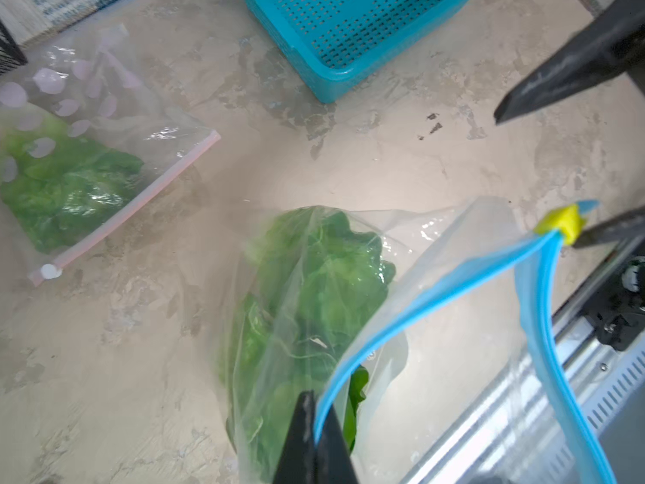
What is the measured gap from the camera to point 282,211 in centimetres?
38.1

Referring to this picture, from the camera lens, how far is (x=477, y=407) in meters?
0.376

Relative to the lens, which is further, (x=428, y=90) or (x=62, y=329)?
(x=428, y=90)

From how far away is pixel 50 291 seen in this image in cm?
33.7

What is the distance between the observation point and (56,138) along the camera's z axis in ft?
0.931

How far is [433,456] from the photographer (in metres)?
0.362

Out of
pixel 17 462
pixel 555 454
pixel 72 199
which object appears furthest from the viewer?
pixel 555 454

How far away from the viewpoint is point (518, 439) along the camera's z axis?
14.75 inches

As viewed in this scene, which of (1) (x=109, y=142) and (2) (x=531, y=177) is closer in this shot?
(1) (x=109, y=142)

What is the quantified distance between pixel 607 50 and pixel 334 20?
42.7 cm

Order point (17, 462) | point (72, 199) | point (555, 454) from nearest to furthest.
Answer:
point (72, 199)
point (17, 462)
point (555, 454)

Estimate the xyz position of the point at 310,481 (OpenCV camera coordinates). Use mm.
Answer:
(-3, 48, 62)

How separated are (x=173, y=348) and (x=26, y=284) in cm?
18.8

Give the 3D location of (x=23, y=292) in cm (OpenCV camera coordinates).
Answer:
(-35.5, 5.7, 33.3)

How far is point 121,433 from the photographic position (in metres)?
0.325

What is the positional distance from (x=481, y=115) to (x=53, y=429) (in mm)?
668

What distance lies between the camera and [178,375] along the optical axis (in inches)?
13.39

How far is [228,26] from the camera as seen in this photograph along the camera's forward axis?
41.3 cm

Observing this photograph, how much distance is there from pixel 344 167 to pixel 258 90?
158mm

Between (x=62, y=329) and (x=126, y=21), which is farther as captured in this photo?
(x=126, y=21)

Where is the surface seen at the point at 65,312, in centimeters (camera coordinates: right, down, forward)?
(-30.6, 7.9, 33.5)

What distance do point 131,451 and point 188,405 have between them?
7.4cm

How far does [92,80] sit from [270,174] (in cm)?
22.3
